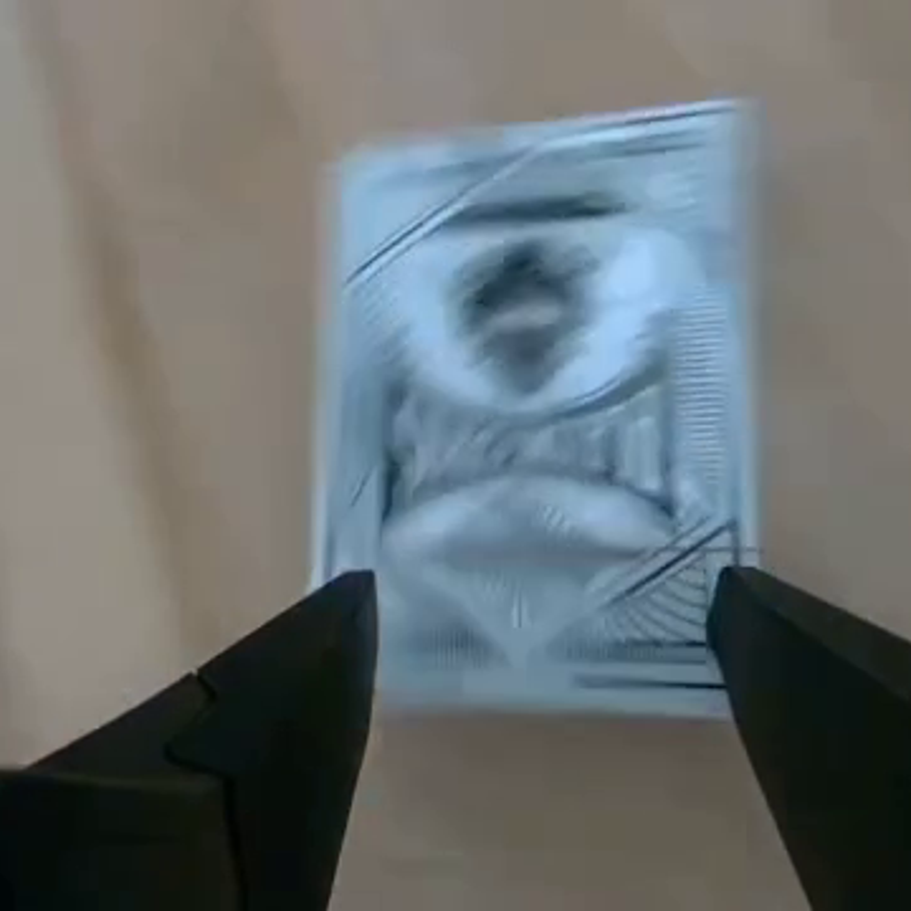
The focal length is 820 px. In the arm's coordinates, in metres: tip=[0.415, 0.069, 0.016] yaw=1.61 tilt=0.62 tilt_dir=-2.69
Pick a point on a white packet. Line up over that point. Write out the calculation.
White packet: at (532, 401)
Spot straight below the gripper: (552, 601)
Offset right in the picture ≈ -0.002 m
Offset up in the picture ≈ 0.028 m
Picture right, in the arm's axes = (cos(yaw), sin(yaw)) = (cos(1.61), sin(1.61)) = (-0.039, 0.999)
Picture up, in the arm's axes = (-sin(yaw), cos(yaw)) = (-0.999, -0.039)
Move = offset right × picture right + offset up × picture up = -0.002 × (-0.039, 0.999) + 0.028 × (-0.999, -0.039) = (-0.028, -0.003) m
Target = tip + move = (0.415, 0.069) + (-0.028, -0.003) = (0.387, 0.066) m
Length of the move = √((-0.028)² + (-0.003)²) = 0.028 m
Lined up to begin with (within 0.02 m)? 0.028 ≥ 0.02, so no
